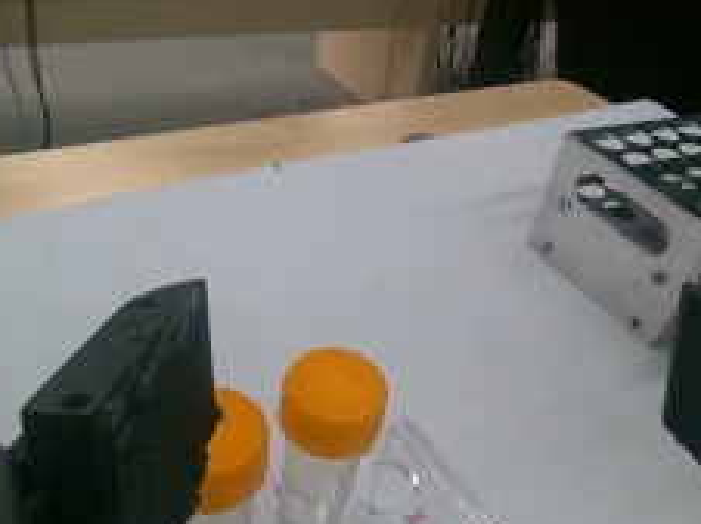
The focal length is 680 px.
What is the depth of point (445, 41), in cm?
179.7
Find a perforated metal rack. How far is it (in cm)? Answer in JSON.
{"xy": [680, 203], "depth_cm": 32.2}
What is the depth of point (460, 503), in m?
0.175
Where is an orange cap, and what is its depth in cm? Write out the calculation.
Position in the image: (333, 389)
Edge pixels: (333, 348), (333, 457)
Span in the image = 457 - 348 = 109 px
Physical span ≈ 2.2 cm
Depth = focal length · physical span / span in the image = 680 · 2.2 / 109 = 13.7 cm
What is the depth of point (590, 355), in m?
0.341
